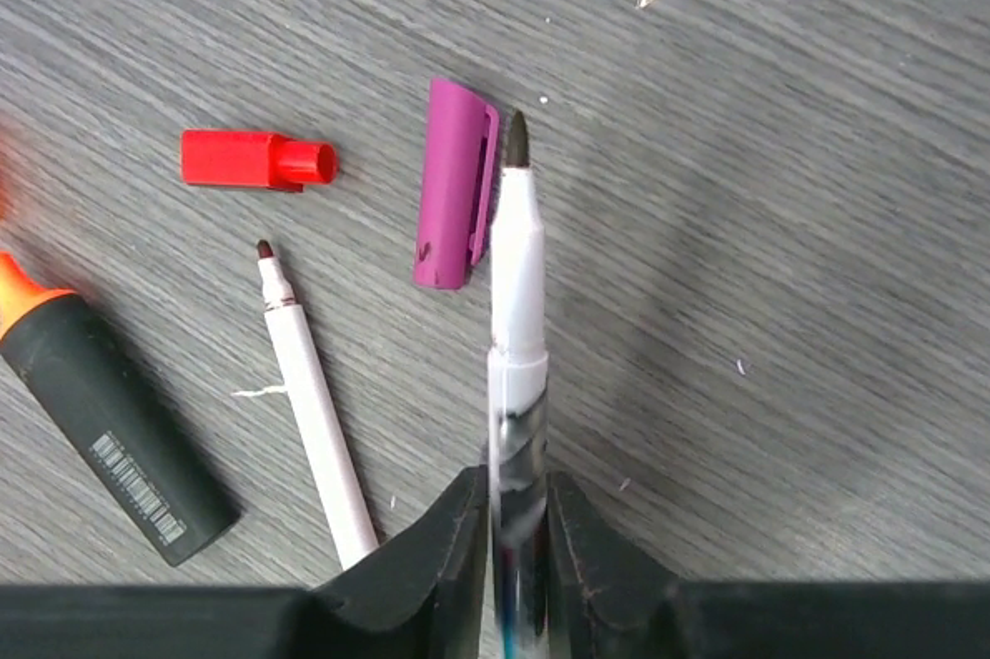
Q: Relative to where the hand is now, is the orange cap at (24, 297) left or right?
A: Hmm, left.
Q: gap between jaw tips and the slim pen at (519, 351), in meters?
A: About 0.051 meters straight-line.
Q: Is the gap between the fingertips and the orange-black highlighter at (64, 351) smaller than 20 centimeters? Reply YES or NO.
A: YES.
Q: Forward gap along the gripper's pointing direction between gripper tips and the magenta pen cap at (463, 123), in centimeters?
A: Close to 4.6 centimeters.
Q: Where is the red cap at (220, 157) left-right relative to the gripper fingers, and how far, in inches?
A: Maybe 2.6 inches to the left.
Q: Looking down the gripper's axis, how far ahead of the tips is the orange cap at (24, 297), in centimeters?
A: 4.5 centimeters ahead.
